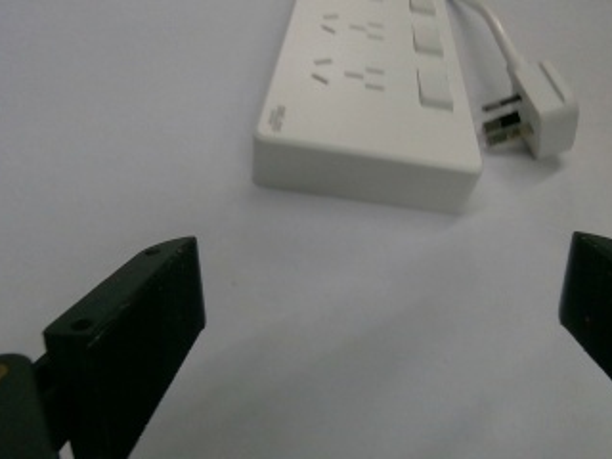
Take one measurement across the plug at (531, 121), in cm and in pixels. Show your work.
Real size ≈ 4.1 cm
Endpoints: (527, 65), (534, 156)
Size in pixels = √((534 - 527)² + (156 - 65)²) = 91 px
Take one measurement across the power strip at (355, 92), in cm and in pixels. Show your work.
Real size ≈ 8.2 cm
Endpoints: (272, 81), (469, 109)
Size in pixels = √((469 - 272)² + (109 - 81)²) = 199 px
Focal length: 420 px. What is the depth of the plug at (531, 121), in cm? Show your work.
Depth = focal length · real size / size in pixels = 420 · 4.1 / 91 = 18.9 cm
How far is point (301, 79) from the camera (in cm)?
17.0
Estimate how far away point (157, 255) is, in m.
0.083
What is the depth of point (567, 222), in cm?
17.4
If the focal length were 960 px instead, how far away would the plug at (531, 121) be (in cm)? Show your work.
Depth = focal length · real size / size in pixels = 960 · 4.1 / 91 = 43.3 cm
